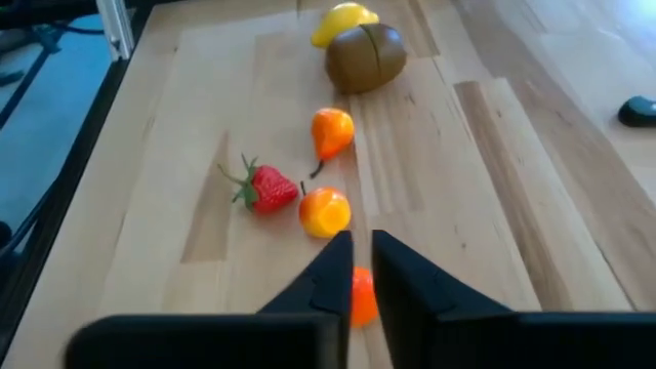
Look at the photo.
Query: Pixel column 491, row 35 to pixel column 433, row 129, how far (cm)?
Result: About 13.0 cm.
Query: Pixel column 223, row 165 to pixel column 76, row 282, how far (cm)?
Result: About 12.5 cm.
Query: Pixel column 354, row 292 to pixel column 583, row 289, how far (cm)?
Result: About 12.8 cm.
